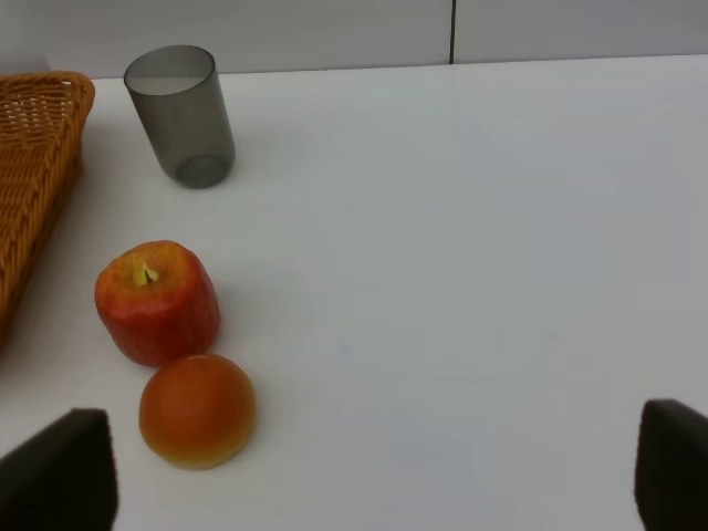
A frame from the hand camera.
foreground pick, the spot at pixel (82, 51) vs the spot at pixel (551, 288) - the spot at pixel (551, 288)
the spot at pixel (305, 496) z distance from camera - 14.7 inches
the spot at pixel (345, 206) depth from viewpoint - 20.7 inches
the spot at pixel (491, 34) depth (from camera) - 24.6 inches
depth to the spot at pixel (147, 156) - 23.2 inches
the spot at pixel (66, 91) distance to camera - 22.0 inches
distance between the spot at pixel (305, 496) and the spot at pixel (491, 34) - 17.9 inches
